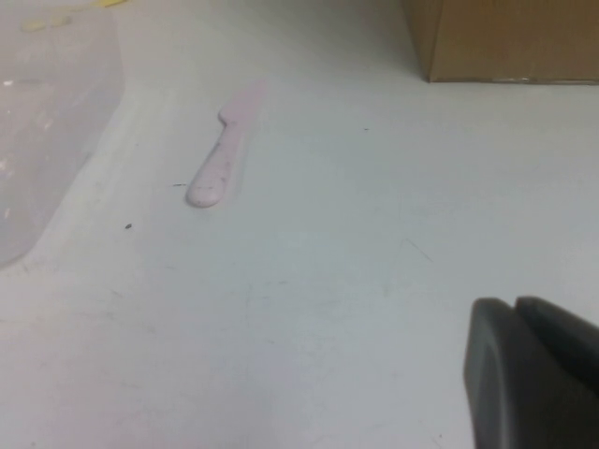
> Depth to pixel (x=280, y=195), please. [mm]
About 351 millimeters.
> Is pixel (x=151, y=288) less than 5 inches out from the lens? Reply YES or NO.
NO.
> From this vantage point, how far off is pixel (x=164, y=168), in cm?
About 37.3 centimeters.
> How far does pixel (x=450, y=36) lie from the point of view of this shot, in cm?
About 43.1 centimeters.
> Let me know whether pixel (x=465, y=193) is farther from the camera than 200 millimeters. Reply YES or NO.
YES.
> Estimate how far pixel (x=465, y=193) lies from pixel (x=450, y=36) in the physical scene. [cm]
About 14.8 centimeters.
